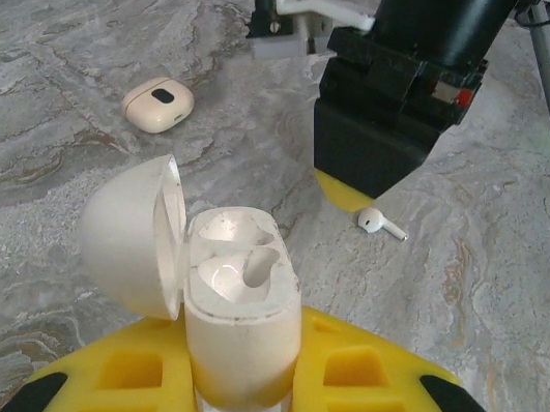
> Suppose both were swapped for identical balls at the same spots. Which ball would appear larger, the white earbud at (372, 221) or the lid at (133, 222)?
the lid
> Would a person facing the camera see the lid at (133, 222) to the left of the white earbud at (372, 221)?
no
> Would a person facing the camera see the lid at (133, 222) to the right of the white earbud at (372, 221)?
yes
